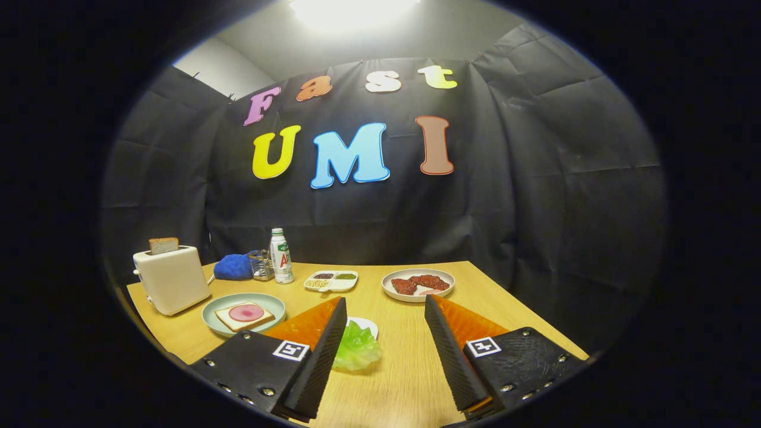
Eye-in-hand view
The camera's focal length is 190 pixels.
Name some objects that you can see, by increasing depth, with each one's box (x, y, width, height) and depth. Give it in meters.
- pink ham slice: [228, 304, 36, 18], 0.269 m
- brown meat piece: [391, 279, 26, 16], 0.486 m
- blue cloth: [213, 254, 40, 26], 0.490 m
- brown meat piece: [410, 275, 40, 16], 0.497 m
- white bottle: [270, 228, 24, 56], 0.529 m
- white divided tray: [304, 270, 55, 22], 0.529 m
- white plate: [382, 269, 73, 34], 0.584 m

